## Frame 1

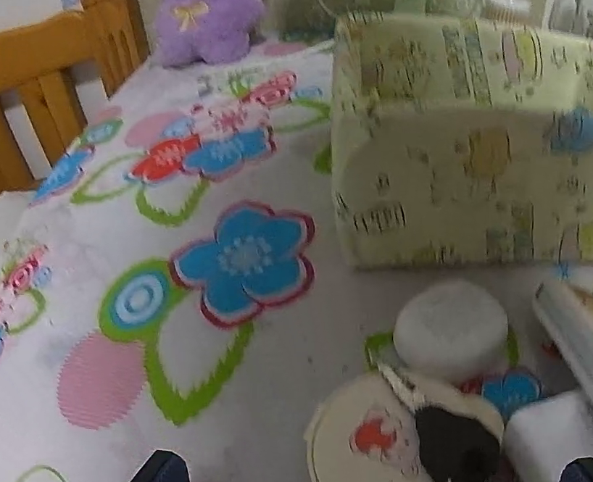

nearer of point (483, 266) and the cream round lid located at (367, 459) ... cream round lid located at (367, 459)
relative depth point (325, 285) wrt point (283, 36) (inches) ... -12.7
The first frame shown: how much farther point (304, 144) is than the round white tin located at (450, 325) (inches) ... 6.0
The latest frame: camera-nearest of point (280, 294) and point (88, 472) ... point (88, 472)
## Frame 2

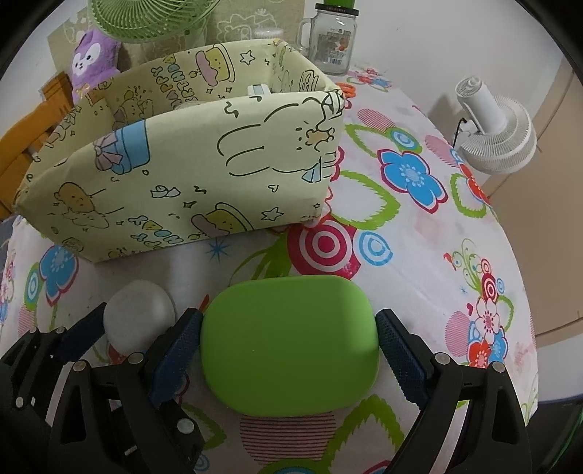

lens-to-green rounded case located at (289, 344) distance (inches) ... 3.8
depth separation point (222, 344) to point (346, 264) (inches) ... 2.0
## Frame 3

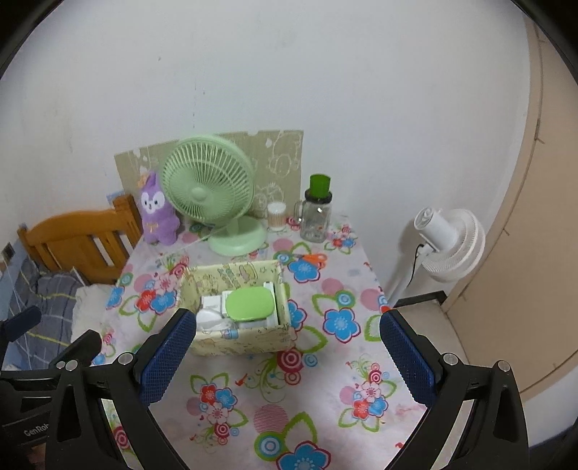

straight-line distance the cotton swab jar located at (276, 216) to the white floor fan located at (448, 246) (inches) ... 23.3
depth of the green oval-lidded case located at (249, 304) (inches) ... 15.7
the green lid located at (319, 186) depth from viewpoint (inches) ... 20.5
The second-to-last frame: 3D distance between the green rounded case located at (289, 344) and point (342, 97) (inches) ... 4.4
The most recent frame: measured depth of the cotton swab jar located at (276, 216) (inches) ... 24.8
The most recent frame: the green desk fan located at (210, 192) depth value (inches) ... 16.1
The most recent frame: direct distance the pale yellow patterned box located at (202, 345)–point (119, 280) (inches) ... 15.1
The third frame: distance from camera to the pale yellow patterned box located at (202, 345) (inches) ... 13.0
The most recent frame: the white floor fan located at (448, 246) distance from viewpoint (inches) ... 24.5
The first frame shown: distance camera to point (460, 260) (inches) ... 8.9
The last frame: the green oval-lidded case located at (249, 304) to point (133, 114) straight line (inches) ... 24.0
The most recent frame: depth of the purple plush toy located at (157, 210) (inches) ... 21.8
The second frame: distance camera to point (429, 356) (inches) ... 2.7
